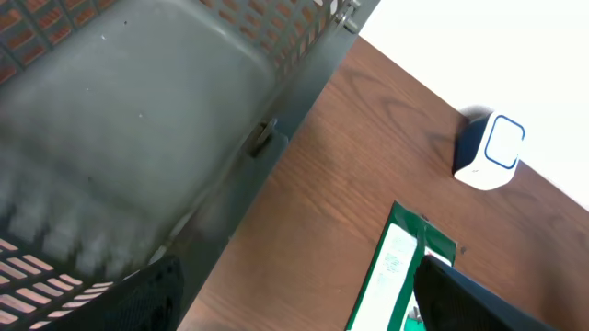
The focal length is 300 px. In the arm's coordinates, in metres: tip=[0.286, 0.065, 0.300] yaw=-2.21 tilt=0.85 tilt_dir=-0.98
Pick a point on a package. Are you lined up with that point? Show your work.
Package: at (385, 312)
Spot straight below the gripper: (205, 268)
Offset right in the image ≈ 0.253 m
Offset up in the image ≈ -0.056 m
Image right, in the arm's axes = (cos(yaw), sin(yaw)) = (cos(-2.21), sin(-2.21)) = (-0.597, -0.803)
Image up, in the arm's axes = (-sin(yaw), cos(yaw)) = (0.803, -0.597)
Move = offset right × image right + offset up × image up = 0.253 × (-0.597, -0.803) + (-0.056) × (0.803, -0.597) = (-0.196, -0.170) m
New position = tip + move = (0.286, 0.065) + (-0.196, -0.170) = (0.090, -0.105) m
Length of the move = √((-0.196)² + (-0.170)²) = 0.259 m
Lined up (within 0.02 m)? 0.259 ≥ 0.02, so no
